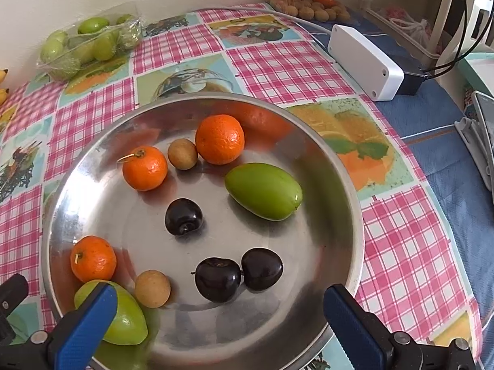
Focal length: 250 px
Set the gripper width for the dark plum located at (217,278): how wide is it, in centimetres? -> 2.9
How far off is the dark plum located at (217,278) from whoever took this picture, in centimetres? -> 14.4
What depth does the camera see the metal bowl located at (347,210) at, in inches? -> 5.8
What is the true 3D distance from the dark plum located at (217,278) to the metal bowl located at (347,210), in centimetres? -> 9.4
